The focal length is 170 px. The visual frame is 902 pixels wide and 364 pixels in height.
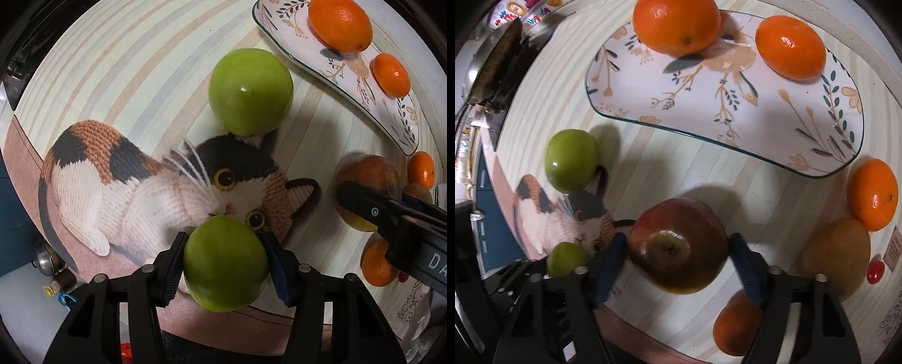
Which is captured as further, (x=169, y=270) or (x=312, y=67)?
(x=312, y=67)

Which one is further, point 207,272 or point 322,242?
point 322,242

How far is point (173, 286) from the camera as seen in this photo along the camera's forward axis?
0.250ft

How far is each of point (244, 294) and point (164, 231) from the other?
0.077 m

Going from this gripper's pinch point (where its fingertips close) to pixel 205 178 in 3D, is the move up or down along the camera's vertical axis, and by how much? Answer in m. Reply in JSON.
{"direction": "up", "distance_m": 0.044}

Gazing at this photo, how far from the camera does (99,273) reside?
0.121 m

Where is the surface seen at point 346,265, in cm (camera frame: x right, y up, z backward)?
(13.3, -8.2, -13.9)

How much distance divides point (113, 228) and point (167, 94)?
122mm

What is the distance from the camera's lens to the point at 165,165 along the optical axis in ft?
0.404

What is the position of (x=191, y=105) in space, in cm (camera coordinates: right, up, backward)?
(-2.6, 6.7, -12.3)

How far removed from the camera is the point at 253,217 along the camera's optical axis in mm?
129

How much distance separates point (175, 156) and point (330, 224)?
14.7 centimetres

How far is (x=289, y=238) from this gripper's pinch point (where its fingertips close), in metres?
0.055

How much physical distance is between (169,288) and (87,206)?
114 millimetres

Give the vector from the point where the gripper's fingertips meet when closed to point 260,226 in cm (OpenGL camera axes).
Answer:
(2.8, 0.7, 0.1)

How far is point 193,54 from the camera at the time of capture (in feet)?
0.395

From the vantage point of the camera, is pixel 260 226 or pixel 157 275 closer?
pixel 157 275

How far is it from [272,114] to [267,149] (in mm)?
42

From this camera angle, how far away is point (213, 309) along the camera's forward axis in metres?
0.083

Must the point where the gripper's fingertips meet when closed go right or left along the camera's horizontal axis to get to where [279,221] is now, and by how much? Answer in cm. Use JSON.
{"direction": "right", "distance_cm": 4.4}

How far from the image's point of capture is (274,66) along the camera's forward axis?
7.7cm

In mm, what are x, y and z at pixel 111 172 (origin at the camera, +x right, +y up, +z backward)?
(-95, 15, -120)

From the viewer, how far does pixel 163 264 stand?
0.259ft

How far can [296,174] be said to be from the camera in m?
0.130

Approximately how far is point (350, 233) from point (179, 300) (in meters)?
0.179
